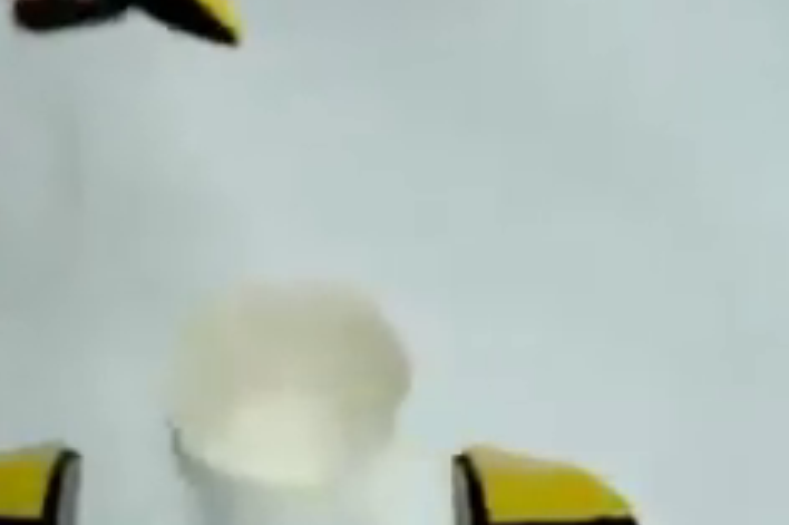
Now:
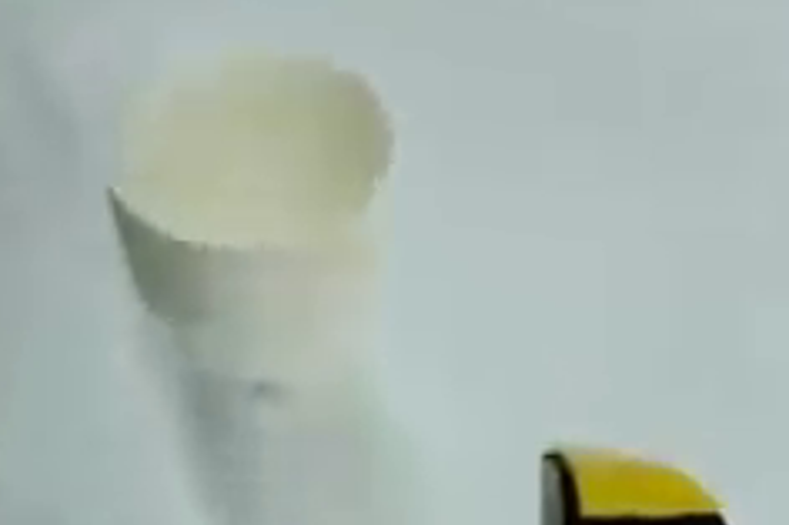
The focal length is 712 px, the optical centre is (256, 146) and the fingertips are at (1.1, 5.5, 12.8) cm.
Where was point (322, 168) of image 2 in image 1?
[348, 388]
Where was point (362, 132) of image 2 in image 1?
[385, 361]
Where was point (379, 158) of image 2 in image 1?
[402, 383]
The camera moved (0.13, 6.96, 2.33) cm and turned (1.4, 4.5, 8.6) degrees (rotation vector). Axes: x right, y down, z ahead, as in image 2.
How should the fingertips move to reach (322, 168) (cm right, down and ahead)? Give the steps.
Same point in image 1: (348, 388)
Lens distortion: small
With the camera's turn undone = (348, 388) rotated by (-1.4, -4.5, -8.6) degrees = (329, 393)
Parallax in y = 393 - 168 = 225 px
Pixels from centre = 393 - 146 = 247 px
Depth = (focal length · move down - pixels from centre · move ahead) / parallax = (712 · 6.96 - 247 · 2.33) / 225 = (4955.52 - 575.51) / 225 = 4380.01 / 225 = 19.5 cm
Right of the camera = (x - centre x) · depth / focal length = (322 - 256) · 19.5 / 712 = 1.8 cm
Down from the camera = (y - centre y) · depth / focal length = (168 - 146) · 19.5 / 712 = 0.6 cm
Offset = (right, down, depth) - fingertips = (1.8, 0.6, 19.5) - (1.1, 5.5, 12.8) = (0.7, -4.9, 6.7) cm
Between the fingers? no
